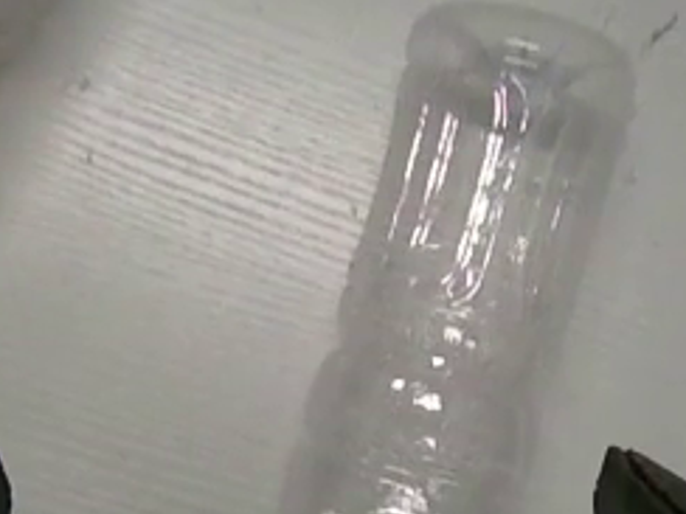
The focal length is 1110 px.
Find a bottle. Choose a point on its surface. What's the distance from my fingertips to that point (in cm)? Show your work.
Where the fingertips would meet: at (299, 473), depth ≈ 14.9 cm
Bottle: at (518, 96), depth ≈ 33.4 cm
Ahead = object depth − fingertip depth = 33.4 − 14.9 = 18.5 cm
Right of the fingertips ≈ 5.8 cm
Down from the fingertips ≈ -9.4 cm
Distance = √(ahead² + right² + down²) = √(18.5² + 5.8² + (-9.4)²) = 21.5 cm
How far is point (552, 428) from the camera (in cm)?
33.1
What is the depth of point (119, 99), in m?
0.334
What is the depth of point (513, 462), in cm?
33.1
